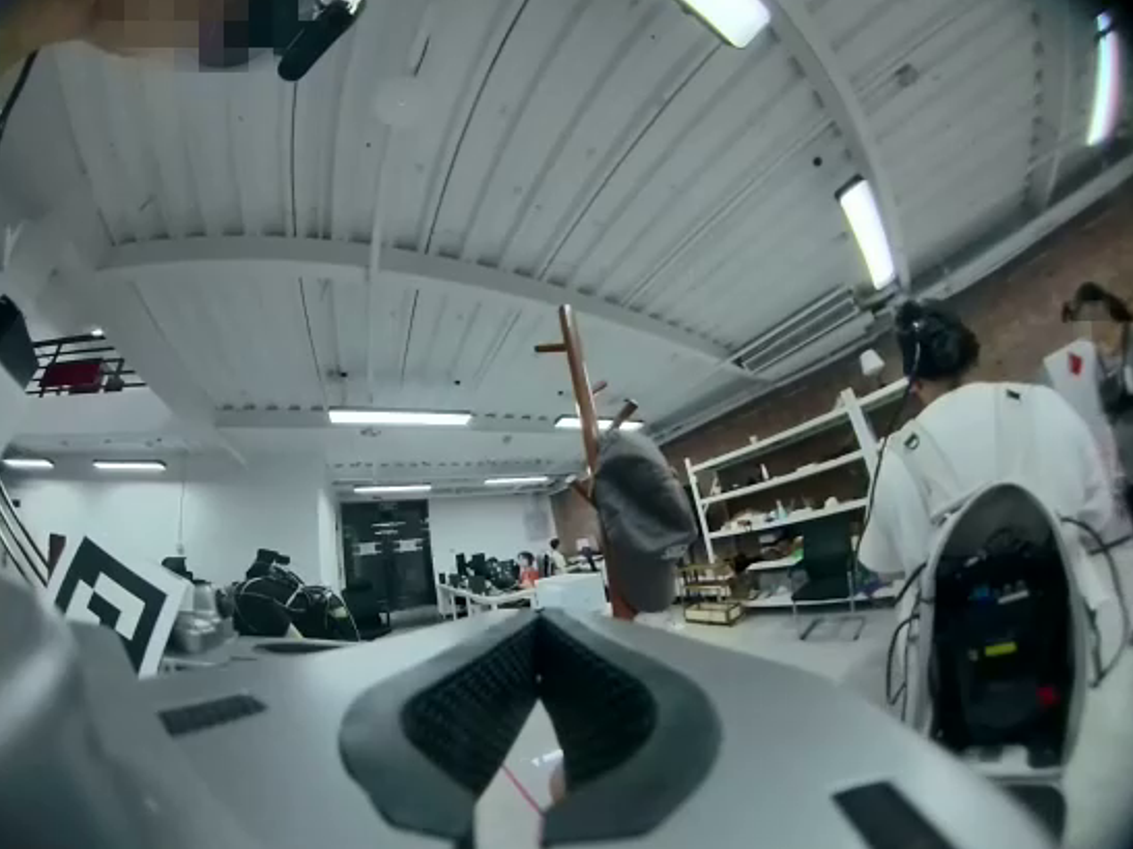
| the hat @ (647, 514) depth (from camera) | 40.4 cm |
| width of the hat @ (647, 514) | 12.0 cm |
